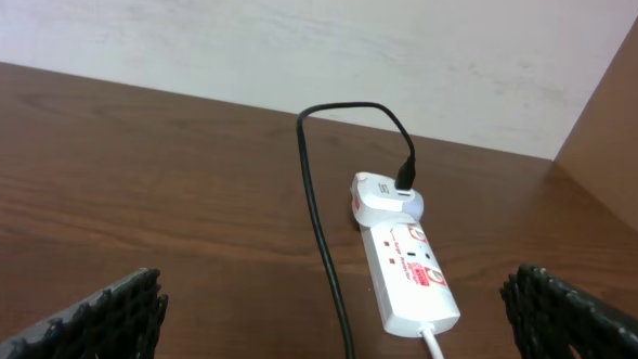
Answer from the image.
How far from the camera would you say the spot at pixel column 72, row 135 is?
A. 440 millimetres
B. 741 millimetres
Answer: A
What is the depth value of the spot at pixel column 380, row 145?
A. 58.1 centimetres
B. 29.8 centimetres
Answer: A
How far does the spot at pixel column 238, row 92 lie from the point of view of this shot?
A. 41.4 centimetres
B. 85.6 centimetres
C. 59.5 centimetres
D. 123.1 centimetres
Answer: C
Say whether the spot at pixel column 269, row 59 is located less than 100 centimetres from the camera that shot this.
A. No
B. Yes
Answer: B
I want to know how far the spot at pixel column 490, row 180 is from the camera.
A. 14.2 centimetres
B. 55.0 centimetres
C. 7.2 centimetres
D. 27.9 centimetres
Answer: B
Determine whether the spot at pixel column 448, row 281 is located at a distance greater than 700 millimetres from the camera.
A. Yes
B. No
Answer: B
